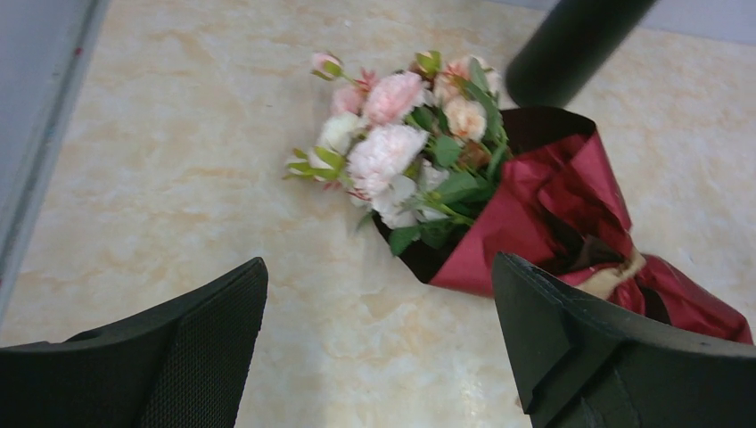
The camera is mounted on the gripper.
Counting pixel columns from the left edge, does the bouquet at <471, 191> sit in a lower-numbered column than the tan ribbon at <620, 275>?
yes
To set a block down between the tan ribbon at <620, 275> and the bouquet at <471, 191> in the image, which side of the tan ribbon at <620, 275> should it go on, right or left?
left
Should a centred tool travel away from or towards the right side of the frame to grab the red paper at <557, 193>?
towards
